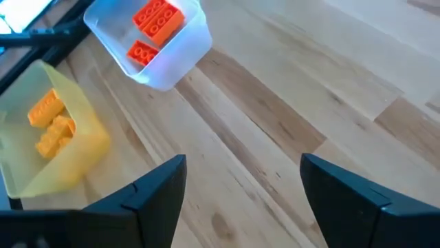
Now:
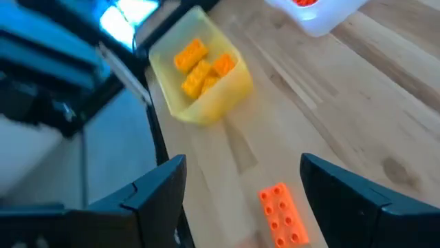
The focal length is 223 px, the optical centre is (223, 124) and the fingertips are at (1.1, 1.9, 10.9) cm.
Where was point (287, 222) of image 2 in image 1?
out of view
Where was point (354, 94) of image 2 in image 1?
[192, 151]
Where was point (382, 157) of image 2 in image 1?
[211, 213]
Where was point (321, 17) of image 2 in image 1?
[157, 78]
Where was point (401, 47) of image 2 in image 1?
[225, 105]
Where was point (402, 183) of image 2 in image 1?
[223, 237]
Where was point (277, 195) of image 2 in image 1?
out of view
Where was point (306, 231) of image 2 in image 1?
out of view
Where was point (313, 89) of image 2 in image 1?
[161, 146]
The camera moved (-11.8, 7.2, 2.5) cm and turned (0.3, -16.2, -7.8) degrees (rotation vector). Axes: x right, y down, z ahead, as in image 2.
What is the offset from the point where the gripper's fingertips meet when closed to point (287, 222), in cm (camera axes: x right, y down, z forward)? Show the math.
Match in image 1: out of view, so can't triangulate
Depth ≈ 22.9 cm
Right of the camera = (x - centre x) · depth / focal length = (287 - 223) · 22.9 / 223 = 6.6 cm
Down from the camera = (y - centre y) · depth / focal length = (222 - 124) · 22.9 / 223 = 10.1 cm
From the fingertips = (right, down, depth) - fingertips = (6.6, 10.1, 22.9) - (1.1, 1.9, 10.9) = (5.5, 8.2, 12.0) cm
Between the fingers? no
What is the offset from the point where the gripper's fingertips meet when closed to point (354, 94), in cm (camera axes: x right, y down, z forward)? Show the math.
Match in image 1: (192, 151)
Lens distortion: small
Corrected for the turn = (192, 151) rotated by (-0.3, 16.2, 7.8) degrees = (252, 152)
Disparity in x = 252 - 354 = -102 px
Pixels from centre = 252 - 223 = 29 px
Depth = (focal length · move right - pixels from centre · move ahead) / disparity = (223 · (-11.8) - 29 · 2.5) / (-102) = (-2631.4 - 72.5) / (-102) = -2703.9 / (-102) = 26.5 cm
Right of the camera = (x - centre x) · depth / focal length = (354 - 223) · 26.5 / 223 = 15.6 cm
Down from the camera = (y - centre y) · depth / focal length = (94 - 124) · 26.5 / 223 = -3.6 cm
From the fingertips = (right, down, depth) - fingertips = (15.6, -3.6, 26.5) - (1.1, 1.9, 10.9) = (14.5, -5.5, 15.6) cm
Between the fingers? no
